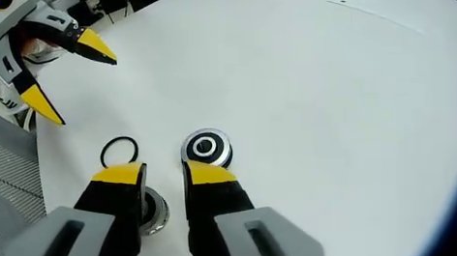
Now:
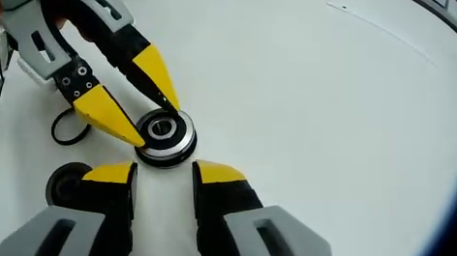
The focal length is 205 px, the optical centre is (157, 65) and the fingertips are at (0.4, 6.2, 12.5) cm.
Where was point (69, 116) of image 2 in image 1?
[115, 144]
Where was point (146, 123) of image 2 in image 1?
[191, 143]
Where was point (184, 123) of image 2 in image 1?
[221, 139]
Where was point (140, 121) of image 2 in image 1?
[185, 142]
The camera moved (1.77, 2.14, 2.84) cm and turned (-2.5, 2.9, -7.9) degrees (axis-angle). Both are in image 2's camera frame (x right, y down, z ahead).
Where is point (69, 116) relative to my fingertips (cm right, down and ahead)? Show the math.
Match in image 1: (115, 144)
Lens distortion: too large to triangulate
Estimated depth: about 18.4 cm
Right of the camera: about -8.6 cm
Down from the camera: about 5.0 cm
Offset = (right, down, depth) - fingertips = (-8.6, 5.0, 18.4) - (0.4, 6.2, 12.5) = (-9.0, -1.2, 5.9) cm
Between the fingers? no
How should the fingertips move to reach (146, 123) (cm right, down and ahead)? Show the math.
Match in image 1: (191, 143)
Lens distortion: too large to triangulate
Estimated depth: about 13.7 cm
Right of the camera = (x - centre x) * depth / focal length = (146 - 157) * 13.7 / 205 = -0.7 cm
Down from the camera = (y - centre y) * depth / focal length = (123 - 65) * 13.7 / 205 = 3.9 cm
Offset = (right, down, depth) - fingertips = (-0.7, 3.9, 13.7) - (0.4, 6.2, 12.5) = (-1.1, -2.3, 1.2) cm
Between the fingers? no
